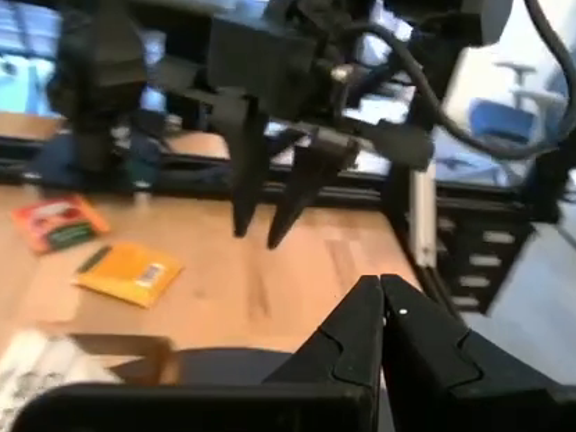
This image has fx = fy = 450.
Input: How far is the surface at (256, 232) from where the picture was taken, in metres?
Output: 0.516
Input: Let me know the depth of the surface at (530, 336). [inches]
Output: 62.2
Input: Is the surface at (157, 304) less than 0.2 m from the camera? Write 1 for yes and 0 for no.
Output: 0
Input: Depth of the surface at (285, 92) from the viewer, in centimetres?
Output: 23.0
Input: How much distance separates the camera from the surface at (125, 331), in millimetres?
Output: 380
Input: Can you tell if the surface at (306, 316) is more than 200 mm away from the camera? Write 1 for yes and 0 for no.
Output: 1
